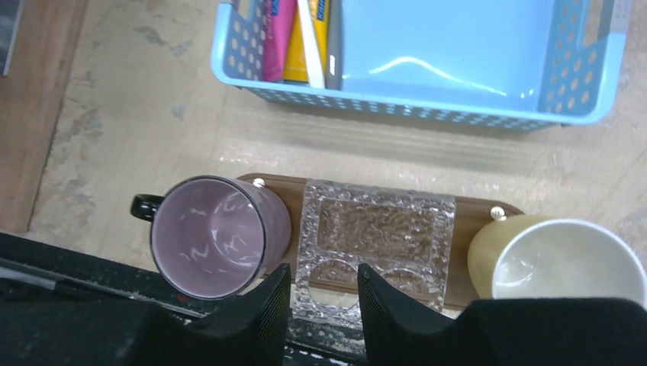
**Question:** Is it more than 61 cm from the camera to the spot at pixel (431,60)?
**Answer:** no

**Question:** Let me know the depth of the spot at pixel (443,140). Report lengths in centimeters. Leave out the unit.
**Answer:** 32.0

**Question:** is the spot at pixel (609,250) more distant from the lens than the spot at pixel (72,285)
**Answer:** no

